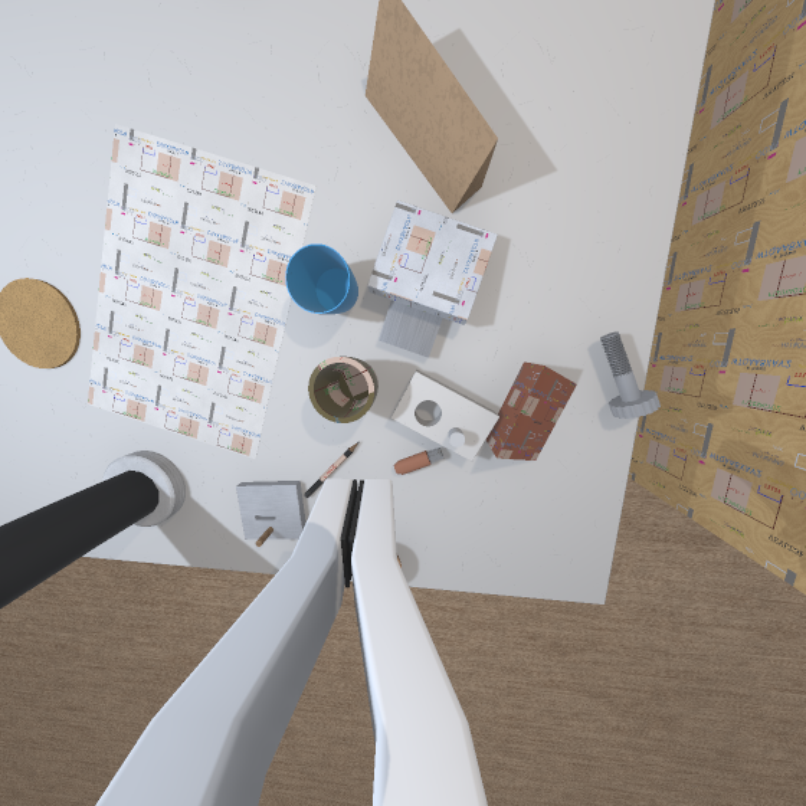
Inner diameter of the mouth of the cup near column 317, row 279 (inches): 2.1
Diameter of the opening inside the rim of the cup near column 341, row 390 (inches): 1.9
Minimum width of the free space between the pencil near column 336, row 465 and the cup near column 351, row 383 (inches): 1.7
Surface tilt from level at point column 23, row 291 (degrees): 0
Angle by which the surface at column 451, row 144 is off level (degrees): 64
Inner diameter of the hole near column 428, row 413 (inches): 1.1
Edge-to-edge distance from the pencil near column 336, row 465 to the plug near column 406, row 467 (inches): 1.8
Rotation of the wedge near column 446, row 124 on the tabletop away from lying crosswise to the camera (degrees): 51
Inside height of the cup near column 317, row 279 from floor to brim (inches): 2.2
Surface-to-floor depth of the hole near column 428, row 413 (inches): 1.0
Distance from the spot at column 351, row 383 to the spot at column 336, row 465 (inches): 3.7
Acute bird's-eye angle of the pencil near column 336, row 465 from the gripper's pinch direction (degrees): 47
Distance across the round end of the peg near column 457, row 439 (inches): 0.6
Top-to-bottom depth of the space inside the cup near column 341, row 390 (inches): 2.3
